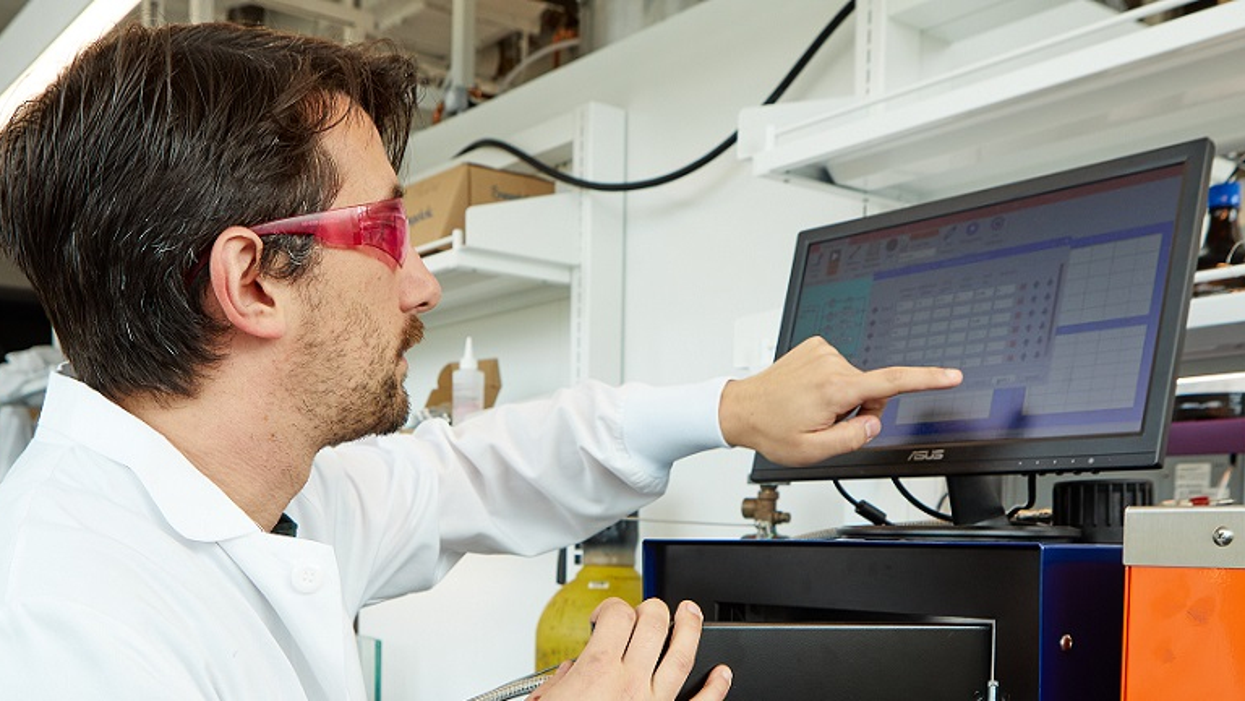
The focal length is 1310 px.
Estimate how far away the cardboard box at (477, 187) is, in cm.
220.9
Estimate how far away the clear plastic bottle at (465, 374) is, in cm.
209.2
